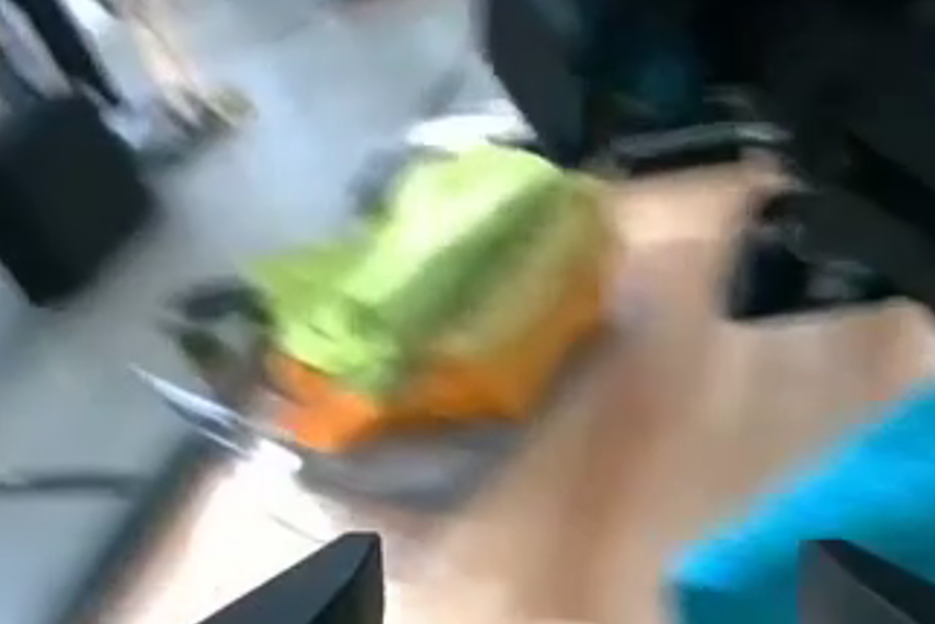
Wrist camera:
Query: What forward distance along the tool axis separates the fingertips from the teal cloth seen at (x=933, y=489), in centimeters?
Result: Approximately 3 cm.
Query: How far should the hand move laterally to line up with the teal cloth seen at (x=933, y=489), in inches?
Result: Roughly 2 in to the right for the teal cloth seen at (x=933, y=489).
